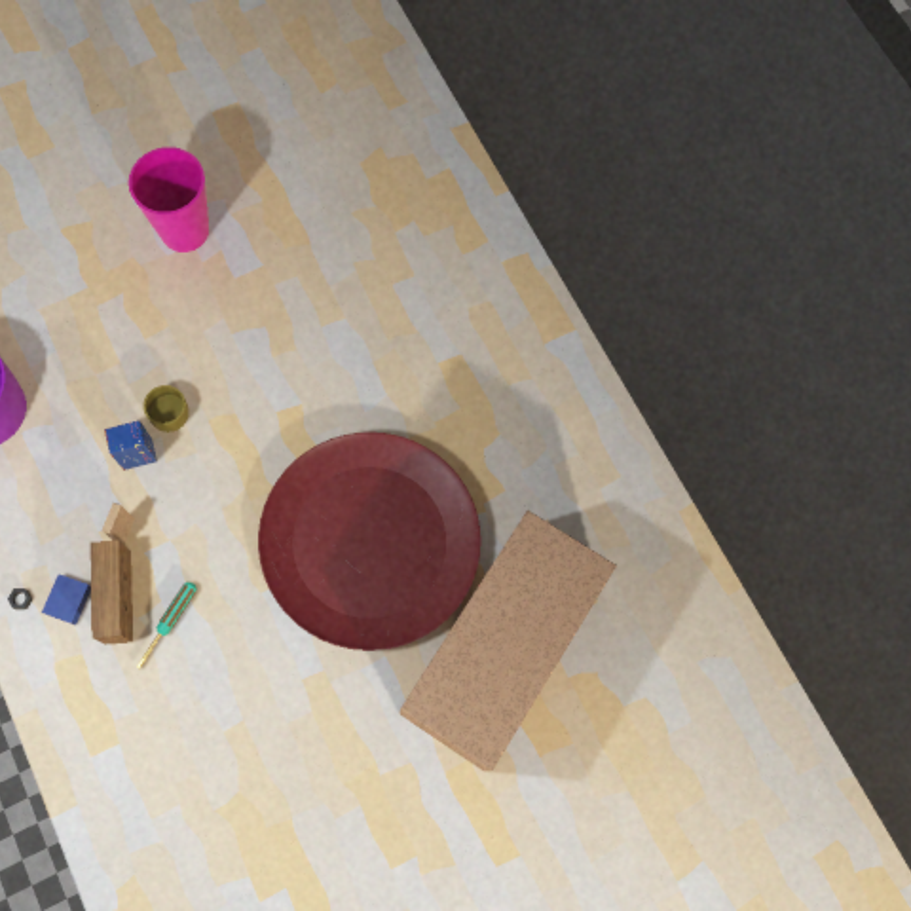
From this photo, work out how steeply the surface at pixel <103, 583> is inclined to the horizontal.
approx. 0°
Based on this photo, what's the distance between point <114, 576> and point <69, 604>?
approx. 7 cm
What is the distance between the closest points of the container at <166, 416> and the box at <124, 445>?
approx. 1 cm
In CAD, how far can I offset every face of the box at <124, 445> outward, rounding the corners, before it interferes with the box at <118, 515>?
approx. 5 cm
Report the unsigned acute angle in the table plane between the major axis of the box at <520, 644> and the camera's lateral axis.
approx. 58°
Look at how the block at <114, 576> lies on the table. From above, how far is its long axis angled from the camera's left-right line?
approx. 84°
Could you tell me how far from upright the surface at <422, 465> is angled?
approx. 68°
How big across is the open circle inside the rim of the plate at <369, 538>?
approx. 21 cm
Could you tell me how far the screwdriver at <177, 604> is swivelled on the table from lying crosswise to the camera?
approx. 60°
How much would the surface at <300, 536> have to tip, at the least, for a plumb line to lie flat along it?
approx. 88°
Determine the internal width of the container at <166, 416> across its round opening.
approx. 4 cm
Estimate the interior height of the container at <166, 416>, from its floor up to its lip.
approx. 2 cm
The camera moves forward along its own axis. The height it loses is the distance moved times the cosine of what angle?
approx. 17°
